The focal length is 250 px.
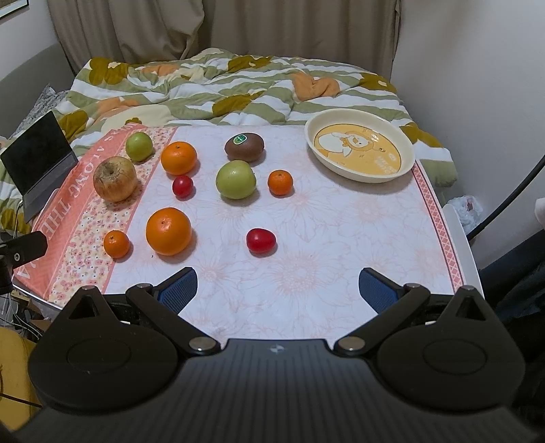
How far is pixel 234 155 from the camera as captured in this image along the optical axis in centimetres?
39.1

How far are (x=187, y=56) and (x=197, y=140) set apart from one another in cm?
117.8

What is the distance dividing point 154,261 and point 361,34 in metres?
1.591

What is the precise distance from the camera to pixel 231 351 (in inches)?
2.12

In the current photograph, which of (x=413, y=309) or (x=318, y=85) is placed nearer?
(x=413, y=309)

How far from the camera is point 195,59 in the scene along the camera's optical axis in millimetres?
1165

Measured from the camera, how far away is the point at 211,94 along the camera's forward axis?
899 mm

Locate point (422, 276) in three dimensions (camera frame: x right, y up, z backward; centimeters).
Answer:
(19.0, -8.7, -28.2)

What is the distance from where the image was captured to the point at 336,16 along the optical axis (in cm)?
111.7

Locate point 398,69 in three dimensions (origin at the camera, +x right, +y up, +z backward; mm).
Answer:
(692, 791, -1158)

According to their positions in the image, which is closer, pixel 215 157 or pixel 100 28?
pixel 215 157

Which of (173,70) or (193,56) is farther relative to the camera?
(193,56)

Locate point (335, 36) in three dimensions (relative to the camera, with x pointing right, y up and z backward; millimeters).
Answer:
(356, 1030, -1233)

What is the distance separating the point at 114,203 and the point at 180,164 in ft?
0.423

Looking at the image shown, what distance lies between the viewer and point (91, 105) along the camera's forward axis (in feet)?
2.725

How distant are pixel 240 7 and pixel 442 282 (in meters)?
1.549

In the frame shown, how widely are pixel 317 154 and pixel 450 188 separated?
792mm

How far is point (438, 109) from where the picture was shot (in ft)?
2.851

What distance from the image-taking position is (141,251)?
29.9 cm

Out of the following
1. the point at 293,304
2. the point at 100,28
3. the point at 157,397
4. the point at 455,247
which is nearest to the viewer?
the point at 157,397

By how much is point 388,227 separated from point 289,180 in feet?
0.505

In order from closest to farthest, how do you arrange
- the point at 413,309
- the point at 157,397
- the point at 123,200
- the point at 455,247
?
the point at 157,397, the point at 413,309, the point at 455,247, the point at 123,200

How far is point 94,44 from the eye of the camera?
1.044m
